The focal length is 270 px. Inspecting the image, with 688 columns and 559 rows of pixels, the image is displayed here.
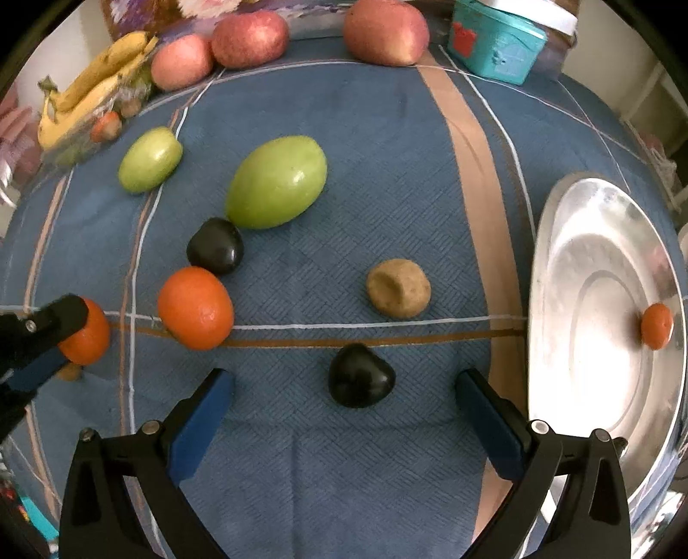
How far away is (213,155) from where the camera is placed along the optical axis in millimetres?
142

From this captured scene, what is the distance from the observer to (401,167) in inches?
5.15

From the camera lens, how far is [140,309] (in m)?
0.121

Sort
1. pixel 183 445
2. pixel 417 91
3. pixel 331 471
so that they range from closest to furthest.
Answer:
pixel 183 445, pixel 331 471, pixel 417 91

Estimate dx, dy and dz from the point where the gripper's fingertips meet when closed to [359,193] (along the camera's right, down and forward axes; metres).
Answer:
(0.008, -0.089, 0.000)

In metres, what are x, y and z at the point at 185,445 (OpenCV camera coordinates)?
(-0.048, 0.046, 0.061)

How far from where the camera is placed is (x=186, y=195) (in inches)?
5.37

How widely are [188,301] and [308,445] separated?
0.262 feet

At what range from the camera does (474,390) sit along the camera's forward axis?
0.297 ft

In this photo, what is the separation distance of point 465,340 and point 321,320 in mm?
67

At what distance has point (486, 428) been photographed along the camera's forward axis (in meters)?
0.077

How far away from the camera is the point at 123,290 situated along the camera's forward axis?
4.89 inches

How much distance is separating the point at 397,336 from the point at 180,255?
12.2cm

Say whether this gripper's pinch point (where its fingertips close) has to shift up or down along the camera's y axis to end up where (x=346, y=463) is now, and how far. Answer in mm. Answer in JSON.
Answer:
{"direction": "down", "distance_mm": 38}

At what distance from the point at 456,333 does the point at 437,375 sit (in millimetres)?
21

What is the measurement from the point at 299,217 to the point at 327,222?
0.049 feet

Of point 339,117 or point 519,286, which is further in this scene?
point 339,117

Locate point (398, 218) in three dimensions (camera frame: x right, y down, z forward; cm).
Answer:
(2.8, -3.8, 12.6)

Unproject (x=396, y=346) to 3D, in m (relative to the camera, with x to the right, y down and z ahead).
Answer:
(0.024, 0.022, 0.113)

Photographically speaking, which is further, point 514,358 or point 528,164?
point 528,164

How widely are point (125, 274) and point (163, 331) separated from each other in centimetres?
5.4

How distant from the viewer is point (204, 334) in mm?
96

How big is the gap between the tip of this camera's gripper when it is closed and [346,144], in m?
0.124

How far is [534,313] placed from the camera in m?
0.083

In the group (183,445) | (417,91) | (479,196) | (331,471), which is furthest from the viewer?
(417,91)

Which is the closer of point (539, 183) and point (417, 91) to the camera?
point (539, 183)

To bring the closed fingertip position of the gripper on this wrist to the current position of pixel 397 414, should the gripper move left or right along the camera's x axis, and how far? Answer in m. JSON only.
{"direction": "right", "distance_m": 0.023}
